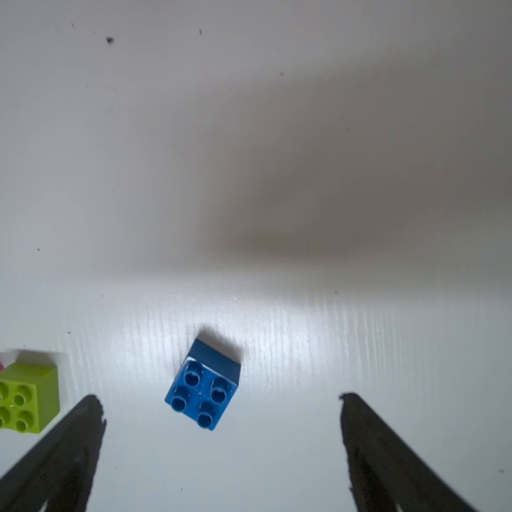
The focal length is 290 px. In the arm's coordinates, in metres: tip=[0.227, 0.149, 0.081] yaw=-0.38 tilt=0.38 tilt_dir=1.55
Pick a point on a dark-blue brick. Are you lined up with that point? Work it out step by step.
Dark-blue brick: pixel (202, 383)
Going straight down, the gripper lands at: (234, 327)
Offset right in the picture ≈ -0.015 m
Offset up in the picture ≈ -0.023 m
Picture right, in the arm's axes = (cos(yaw), sin(yaw)) = (cos(-0.38), sin(-0.38)) = (0.929, -0.371)
Picture up, in the arm's axes = (-sin(yaw), cos(yaw)) = (0.371, 0.929)
Move = offset right × picture right + offset up × picture up = -0.015 × (0.929, -0.371) + (-0.023) × (0.371, 0.929) = (-0.022, -0.016) m
Goal = tip + move = (0.227, 0.149) + (-0.022, -0.016) = (0.205, 0.133) m
Distance to move = √((-0.022)² + (-0.016)²) = 0.027 m
Lined up (within 0.02 m)? 0.027 ≥ 0.02, so no
